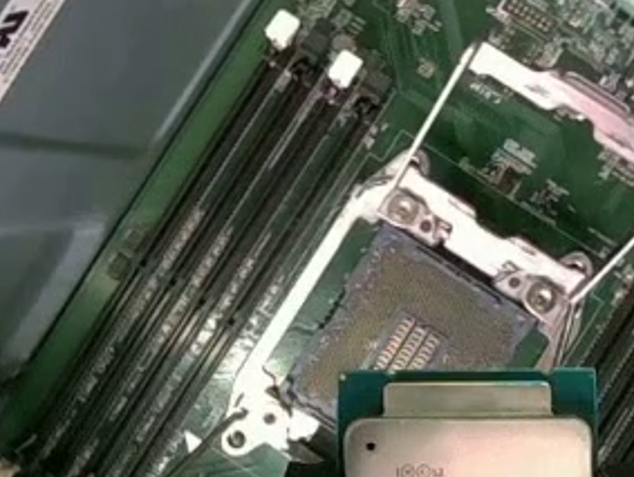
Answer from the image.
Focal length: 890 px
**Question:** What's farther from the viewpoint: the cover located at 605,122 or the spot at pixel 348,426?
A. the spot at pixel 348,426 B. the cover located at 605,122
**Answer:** B.

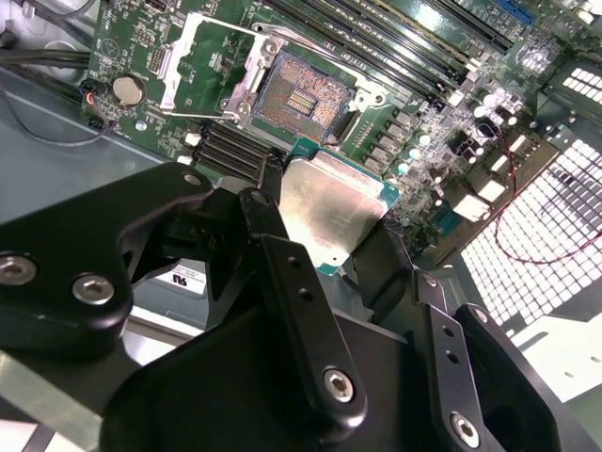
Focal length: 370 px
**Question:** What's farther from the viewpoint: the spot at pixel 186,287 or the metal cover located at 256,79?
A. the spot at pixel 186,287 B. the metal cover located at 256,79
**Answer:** B.

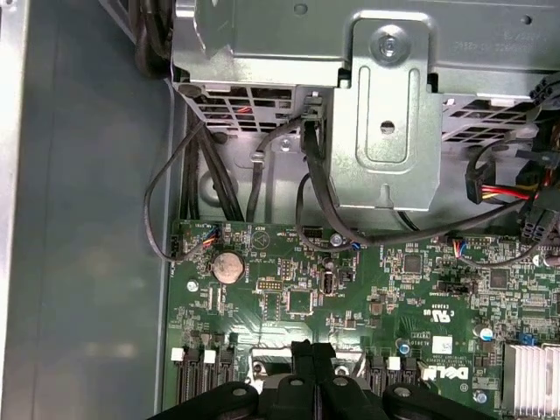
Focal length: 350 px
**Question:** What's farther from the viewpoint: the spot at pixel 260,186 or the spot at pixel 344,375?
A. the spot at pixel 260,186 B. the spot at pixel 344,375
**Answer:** A.

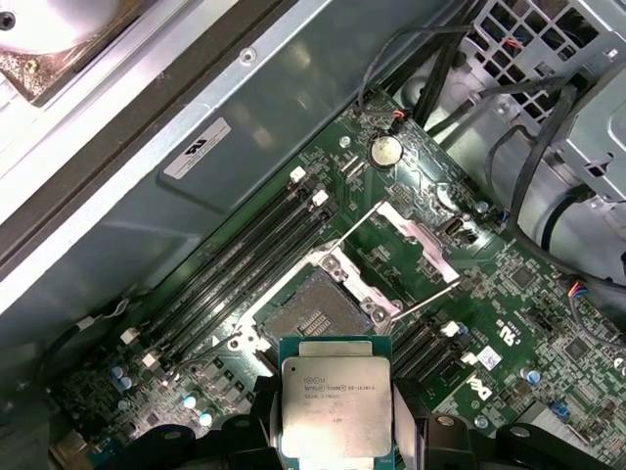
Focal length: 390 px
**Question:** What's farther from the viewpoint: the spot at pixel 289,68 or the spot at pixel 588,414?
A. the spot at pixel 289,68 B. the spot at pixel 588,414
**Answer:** B.

